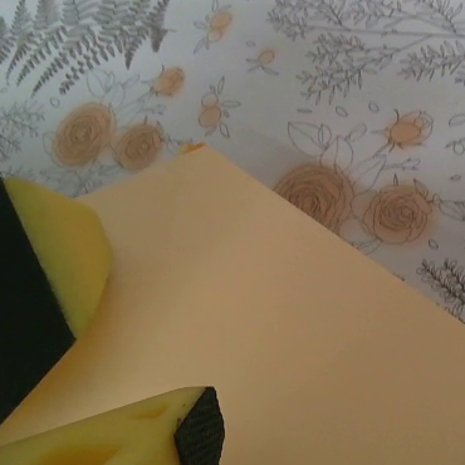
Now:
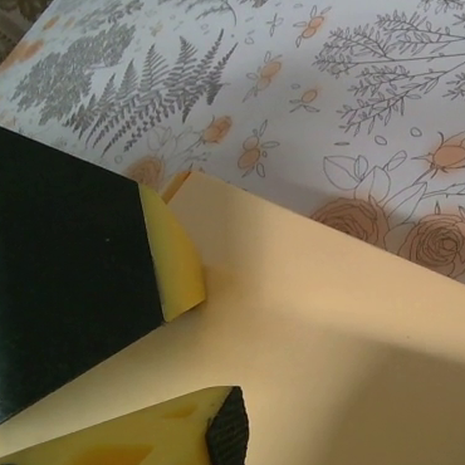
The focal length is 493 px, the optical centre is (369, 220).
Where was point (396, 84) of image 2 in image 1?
[352, 56]
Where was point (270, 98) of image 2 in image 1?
[224, 53]
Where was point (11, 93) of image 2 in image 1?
out of view
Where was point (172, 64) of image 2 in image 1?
out of view
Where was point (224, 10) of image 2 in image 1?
out of view
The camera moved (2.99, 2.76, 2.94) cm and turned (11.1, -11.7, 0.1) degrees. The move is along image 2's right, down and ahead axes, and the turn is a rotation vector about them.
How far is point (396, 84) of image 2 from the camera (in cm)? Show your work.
In image 1: (352, 56)
Lens distortion: small
With the camera's turn undone = (352, 56) rotated by (-11.1, 11.7, -0.1) degrees = (452, 156)
Shift in y = 156 - 84 = 72 px
Pixels from centre = 156 - 220 = -64 px
Depth = (focal length * move down - pixels from centre * move ahead) / shift = (493 * 2.76 - (-64) * 2.94) / 72 = (1360.68 - (-188.16)) / 72 = 1548.84 / 72 = 21.5 cm
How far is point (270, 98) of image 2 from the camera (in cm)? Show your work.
In image 1: (224, 53)
Lens distortion: small
With the camera's turn undone = (224, 53) rotated by (-11.1, 11.7, -0.1) degrees = (333, 159)
Shift in x = 333 - 270 = 63 px
Pixels from centre = 333 - 369 = -36 px
Depth = (focal length * move right - pixels from centre * move ahead) / shift = (493 * 2.99 - (-36) * 2.94) / 63 = (1474.07 - (-105.84)) / 63 = 1579.91 / 63 = 25.1 cm
